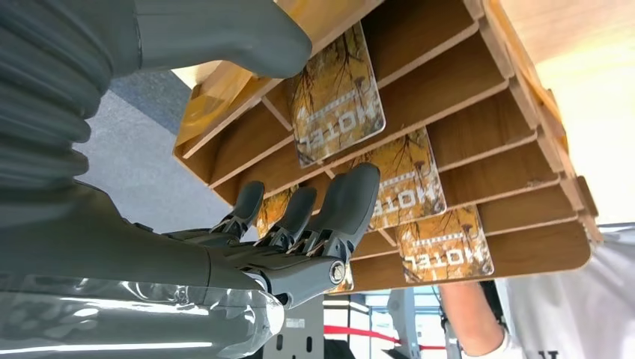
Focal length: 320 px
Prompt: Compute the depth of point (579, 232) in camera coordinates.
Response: 163 millimetres

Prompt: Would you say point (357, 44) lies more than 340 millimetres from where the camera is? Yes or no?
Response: No

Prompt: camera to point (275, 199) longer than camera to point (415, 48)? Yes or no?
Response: Yes

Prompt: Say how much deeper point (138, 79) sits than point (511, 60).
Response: 1149 millimetres

